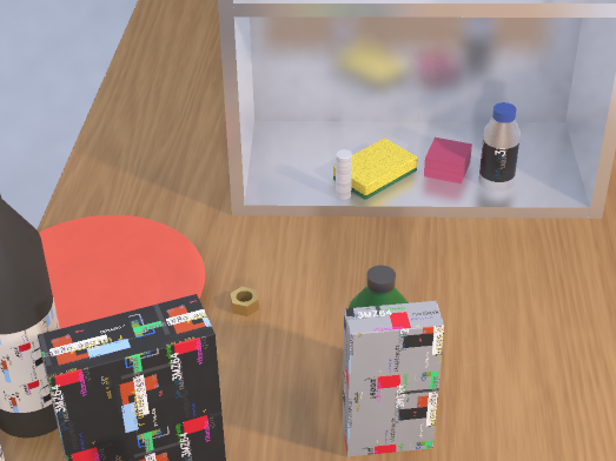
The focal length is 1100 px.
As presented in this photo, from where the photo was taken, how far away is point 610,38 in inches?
53.93

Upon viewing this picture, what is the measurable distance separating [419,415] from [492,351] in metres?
0.187

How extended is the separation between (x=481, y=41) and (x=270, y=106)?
321 mm

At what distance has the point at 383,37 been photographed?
5.105 ft

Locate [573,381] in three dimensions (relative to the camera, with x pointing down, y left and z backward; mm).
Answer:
(171, -300, -1252)

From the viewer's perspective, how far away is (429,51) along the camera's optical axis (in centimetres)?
156.8

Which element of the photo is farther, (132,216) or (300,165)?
(300,165)

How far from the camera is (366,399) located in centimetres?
111.7

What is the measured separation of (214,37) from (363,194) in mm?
543

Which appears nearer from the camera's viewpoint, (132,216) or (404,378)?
(404,378)

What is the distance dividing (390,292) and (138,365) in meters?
0.287

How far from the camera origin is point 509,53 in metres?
1.568

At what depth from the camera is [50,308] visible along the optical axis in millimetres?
1124

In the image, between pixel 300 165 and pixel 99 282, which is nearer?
pixel 99 282

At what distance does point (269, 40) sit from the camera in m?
1.564

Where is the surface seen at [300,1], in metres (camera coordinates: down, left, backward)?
(-0.271, 0.008, -1.300)

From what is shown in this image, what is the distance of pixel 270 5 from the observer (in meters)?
1.299
